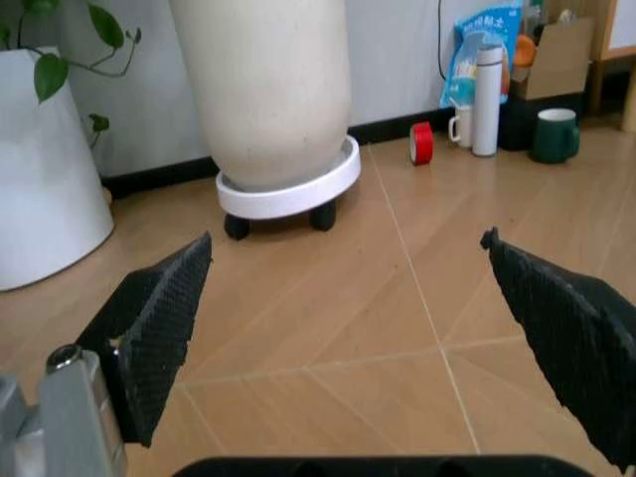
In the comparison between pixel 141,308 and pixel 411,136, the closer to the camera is pixel 141,308.
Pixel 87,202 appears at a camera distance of 93.8cm.
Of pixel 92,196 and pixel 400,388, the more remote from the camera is pixel 92,196.
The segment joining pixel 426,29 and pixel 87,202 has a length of 116.6cm.
